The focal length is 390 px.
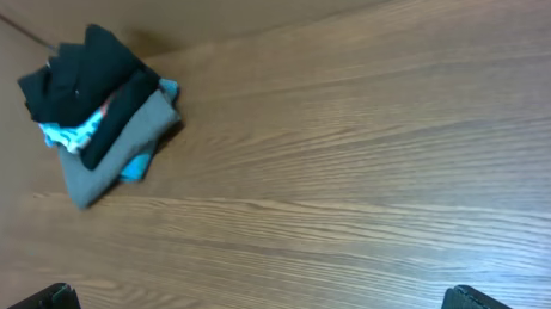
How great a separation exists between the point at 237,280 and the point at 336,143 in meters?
0.250

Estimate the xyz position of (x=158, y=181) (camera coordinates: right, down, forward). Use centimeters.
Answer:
(-22.5, 5.3, 73.2)

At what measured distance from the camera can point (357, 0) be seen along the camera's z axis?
694 millimetres

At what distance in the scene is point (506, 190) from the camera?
1.497 feet

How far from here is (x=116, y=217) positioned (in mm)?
739

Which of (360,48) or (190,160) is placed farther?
(190,160)

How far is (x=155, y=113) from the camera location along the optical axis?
2.427 feet

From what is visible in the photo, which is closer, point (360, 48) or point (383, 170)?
point (383, 170)

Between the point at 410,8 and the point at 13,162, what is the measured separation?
3.164 ft

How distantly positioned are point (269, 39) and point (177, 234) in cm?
41.8

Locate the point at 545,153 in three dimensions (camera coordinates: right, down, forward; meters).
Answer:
(0.311, -0.001, 0.457)

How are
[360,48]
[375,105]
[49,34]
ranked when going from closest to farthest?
[375,105] < [360,48] < [49,34]

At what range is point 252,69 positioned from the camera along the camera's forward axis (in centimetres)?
76.2

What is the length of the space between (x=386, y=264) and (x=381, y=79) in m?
0.287

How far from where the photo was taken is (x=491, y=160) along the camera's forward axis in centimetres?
47.9

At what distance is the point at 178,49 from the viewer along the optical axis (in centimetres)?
90.9

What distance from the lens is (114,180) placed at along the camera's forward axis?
2.488 ft

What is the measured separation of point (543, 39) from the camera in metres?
0.524

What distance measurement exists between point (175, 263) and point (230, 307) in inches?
5.26

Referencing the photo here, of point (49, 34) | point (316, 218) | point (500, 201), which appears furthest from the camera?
point (49, 34)

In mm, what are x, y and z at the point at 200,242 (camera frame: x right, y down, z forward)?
(-122, 143, 618)

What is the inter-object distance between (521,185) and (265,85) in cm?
43.7

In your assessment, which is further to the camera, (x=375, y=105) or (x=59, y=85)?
(x=59, y=85)
